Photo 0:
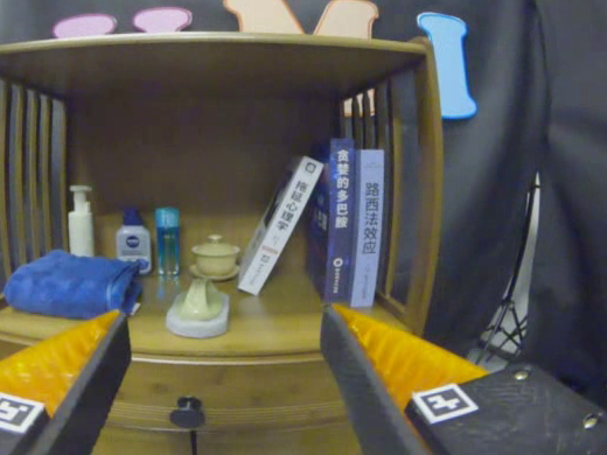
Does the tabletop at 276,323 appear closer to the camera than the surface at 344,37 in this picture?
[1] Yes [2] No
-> 2
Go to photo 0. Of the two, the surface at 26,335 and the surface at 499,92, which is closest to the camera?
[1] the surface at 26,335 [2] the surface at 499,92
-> 1
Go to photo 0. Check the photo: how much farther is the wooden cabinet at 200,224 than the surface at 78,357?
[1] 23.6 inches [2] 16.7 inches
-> 1
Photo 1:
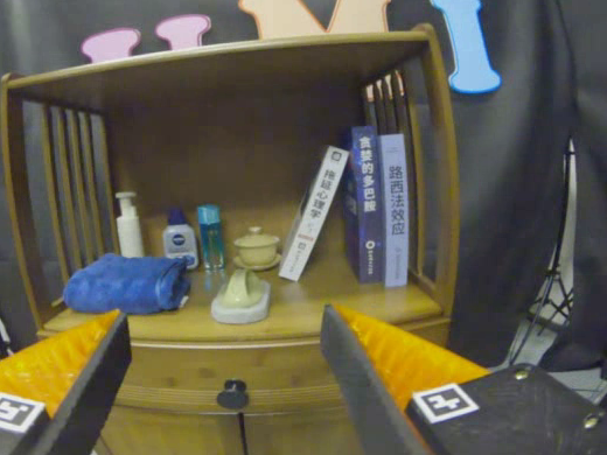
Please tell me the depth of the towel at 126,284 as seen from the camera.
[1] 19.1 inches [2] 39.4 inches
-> 1
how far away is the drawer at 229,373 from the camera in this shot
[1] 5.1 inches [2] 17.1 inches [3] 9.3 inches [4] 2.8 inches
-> 2
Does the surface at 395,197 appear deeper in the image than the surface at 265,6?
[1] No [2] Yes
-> 1
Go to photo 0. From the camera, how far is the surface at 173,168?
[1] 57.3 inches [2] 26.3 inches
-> 2
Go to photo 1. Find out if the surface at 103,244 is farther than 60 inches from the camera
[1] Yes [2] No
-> 2
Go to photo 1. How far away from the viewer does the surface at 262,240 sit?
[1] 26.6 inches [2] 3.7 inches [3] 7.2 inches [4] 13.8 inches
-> 1
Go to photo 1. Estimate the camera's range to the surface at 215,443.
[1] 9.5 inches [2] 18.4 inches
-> 2
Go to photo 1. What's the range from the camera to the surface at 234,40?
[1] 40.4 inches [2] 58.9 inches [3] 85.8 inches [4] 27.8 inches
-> 4
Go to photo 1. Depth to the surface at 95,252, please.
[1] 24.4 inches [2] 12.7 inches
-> 1
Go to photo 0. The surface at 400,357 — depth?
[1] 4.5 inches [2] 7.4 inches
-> 1
